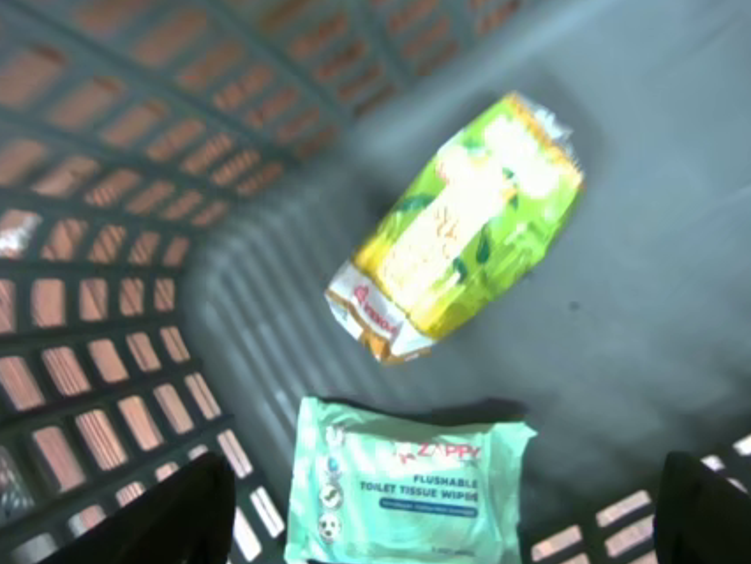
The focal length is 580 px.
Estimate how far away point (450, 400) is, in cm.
30.7
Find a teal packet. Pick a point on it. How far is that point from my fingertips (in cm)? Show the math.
Where the fingertips would meet: pixel (428, 484), depth: about 9.5 cm
Teal packet: pixel (402, 483), depth: about 28.3 cm
Ahead = object depth - fingertip depth = 28.3 - 9.5 = 18.8 cm
Right of the fingertips: about -1.5 cm
Down from the fingertips: about 6.6 cm
Straight-line distance = sqrt(ahead^2 + right^2 + down^2) = sqrt(18.8^2 + (-1.5)^2 + 6.6^2) = 20.0 cm
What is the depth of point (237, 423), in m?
0.319
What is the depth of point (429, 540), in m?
0.274
